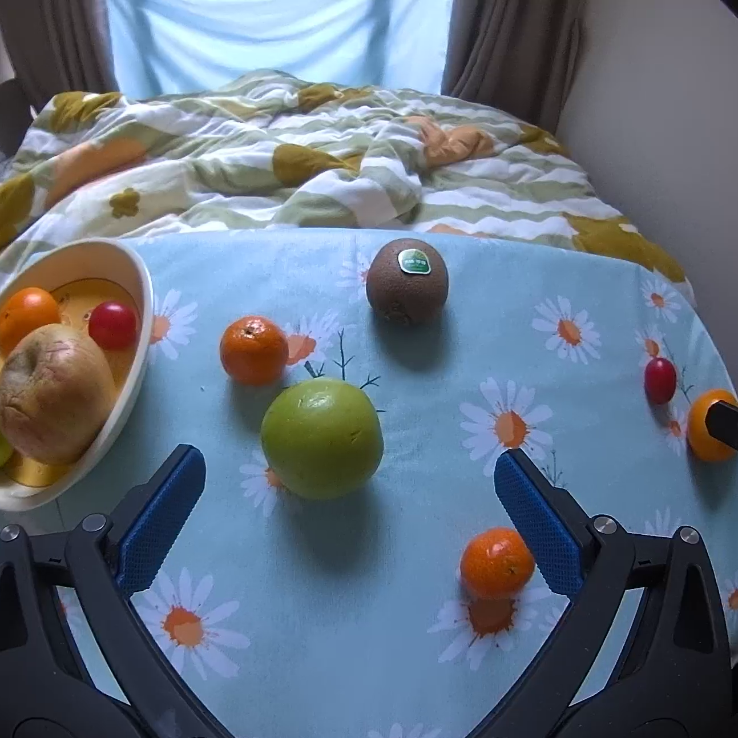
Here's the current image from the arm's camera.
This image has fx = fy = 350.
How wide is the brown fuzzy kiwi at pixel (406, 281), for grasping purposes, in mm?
50 millimeters
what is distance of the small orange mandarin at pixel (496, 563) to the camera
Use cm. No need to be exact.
12 centimeters
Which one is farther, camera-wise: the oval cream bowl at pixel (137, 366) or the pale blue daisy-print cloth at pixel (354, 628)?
The oval cream bowl
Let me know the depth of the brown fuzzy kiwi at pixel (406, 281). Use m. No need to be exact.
0.19 meters
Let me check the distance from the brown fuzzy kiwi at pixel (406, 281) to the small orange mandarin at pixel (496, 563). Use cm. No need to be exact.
15 centimeters
